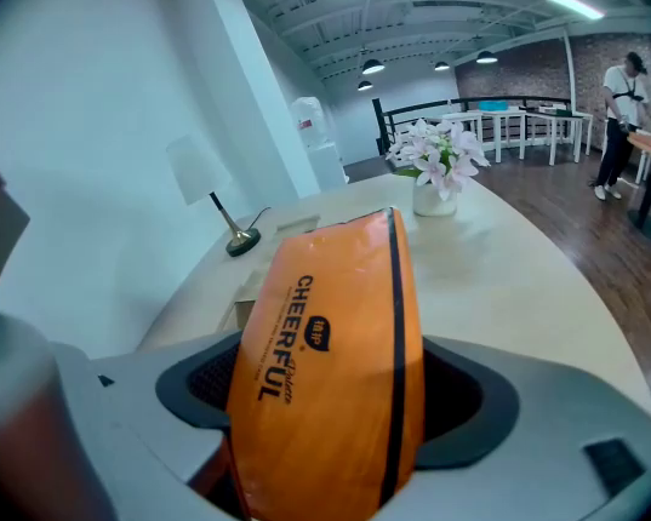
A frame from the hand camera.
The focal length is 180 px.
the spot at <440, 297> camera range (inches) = 9
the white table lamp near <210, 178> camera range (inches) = 17
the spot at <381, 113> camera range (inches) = 105
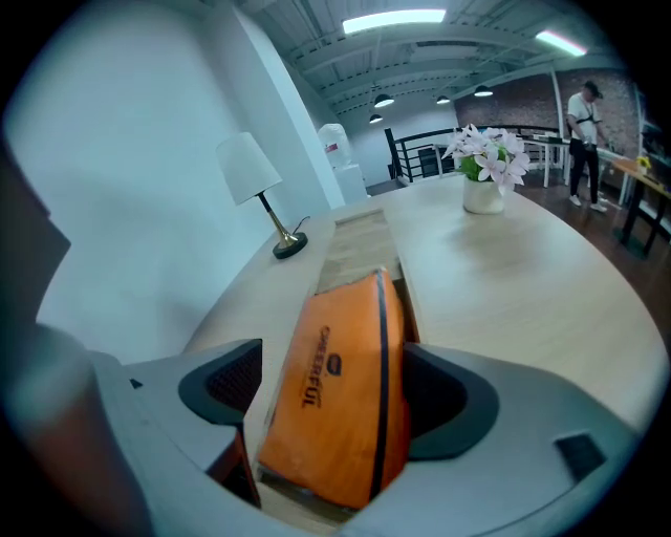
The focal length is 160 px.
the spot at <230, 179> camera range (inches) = 14
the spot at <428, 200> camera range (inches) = 17
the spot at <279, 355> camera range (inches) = 9
